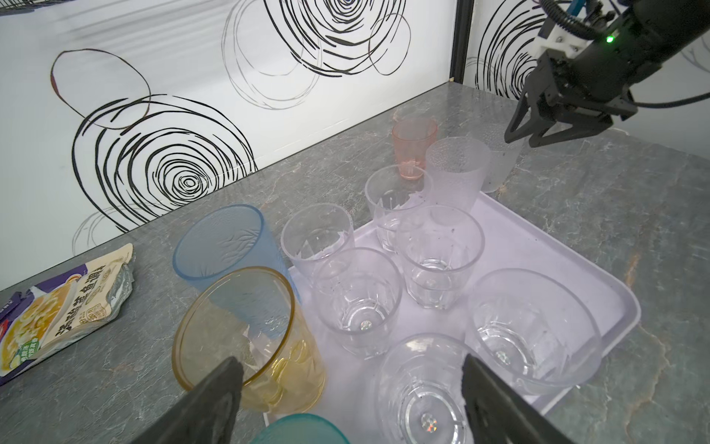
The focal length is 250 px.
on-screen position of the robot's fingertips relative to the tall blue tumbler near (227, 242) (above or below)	below
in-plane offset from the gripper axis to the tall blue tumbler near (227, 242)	left: 0.132m, down: 0.047m
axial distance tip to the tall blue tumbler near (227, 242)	0.163m
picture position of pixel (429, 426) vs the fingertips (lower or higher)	lower
